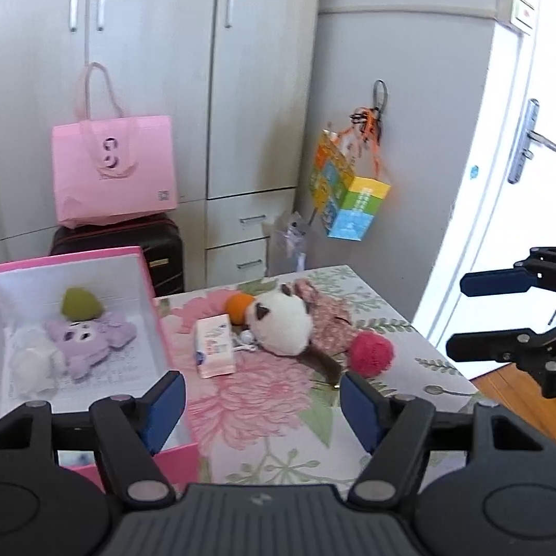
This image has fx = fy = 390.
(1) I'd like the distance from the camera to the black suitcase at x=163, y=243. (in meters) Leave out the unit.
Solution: 0.961
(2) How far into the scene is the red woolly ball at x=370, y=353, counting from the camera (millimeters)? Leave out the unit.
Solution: 451
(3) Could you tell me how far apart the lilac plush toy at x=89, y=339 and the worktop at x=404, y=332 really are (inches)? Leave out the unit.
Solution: 17.0
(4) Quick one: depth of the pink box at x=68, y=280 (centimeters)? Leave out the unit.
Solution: 44.0
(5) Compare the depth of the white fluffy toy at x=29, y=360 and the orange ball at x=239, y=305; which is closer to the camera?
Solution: white fluffy toy
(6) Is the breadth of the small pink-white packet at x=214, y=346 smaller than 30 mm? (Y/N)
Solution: N
